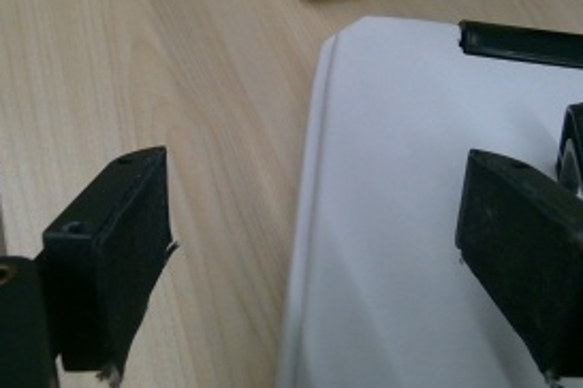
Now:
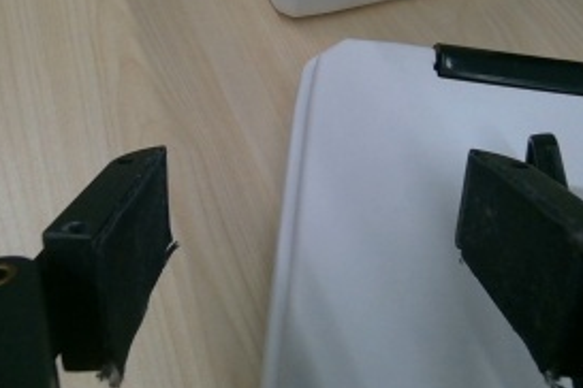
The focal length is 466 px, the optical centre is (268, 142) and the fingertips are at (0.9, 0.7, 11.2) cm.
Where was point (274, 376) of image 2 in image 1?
[289, 376]
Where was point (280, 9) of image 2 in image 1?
out of view
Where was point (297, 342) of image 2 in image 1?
[314, 337]
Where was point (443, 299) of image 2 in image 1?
[453, 298]
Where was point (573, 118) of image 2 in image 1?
out of view
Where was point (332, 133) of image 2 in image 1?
[351, 111]
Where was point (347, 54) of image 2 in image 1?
[366, 31]
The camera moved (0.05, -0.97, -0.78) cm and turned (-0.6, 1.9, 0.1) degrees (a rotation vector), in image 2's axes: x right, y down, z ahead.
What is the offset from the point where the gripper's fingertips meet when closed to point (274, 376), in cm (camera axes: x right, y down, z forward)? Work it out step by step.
Same point in image 1: (289, 376)
Lens distortion: small
With the camera's turn undone = (289, 376) rotated by (0.6, -1.9, -0.1) degrees = (274, 370)
Parallax in y = 370 - 376 = -6 px, too small to triangulate
Depth ≈ 14.7 cm
Right of the camera = (x - centre x) · depth / focal length = (274 - 268) · 14.7 / 466 = 0.2 cm
Down from the camera = (y - centre y) · depth / focal length = (376 - 142) · 14.7 / 466 = 7.4 cm
Offset = (right, down, depth) - fingertips = (0.2, 7.4, 14.7) - (0.9, 0.7, 11.2) = (-0.7, 6.7, 3.5) cm
Between the fingers? no
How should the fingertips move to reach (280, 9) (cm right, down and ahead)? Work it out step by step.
Same point in image 1: out of view, so can't triangulate
Depth ≈ 23.4 cm
Right of the camera = (x - centre x) · depth / focal length = (280 - 268) · 23.4 / 466 = 0.6 cm
Down from the camera = (y - centre y) · depth / focal length = (9 - 142) · 23.4 / 466 = -6.7 cm
Offset = (right, down, depth) - fingertips = (0.6, -6.7, 23.4) - (0.9, 0.7, 11.2) = (-0.3, -7.4, 12.2) cm
Between the fingers? no
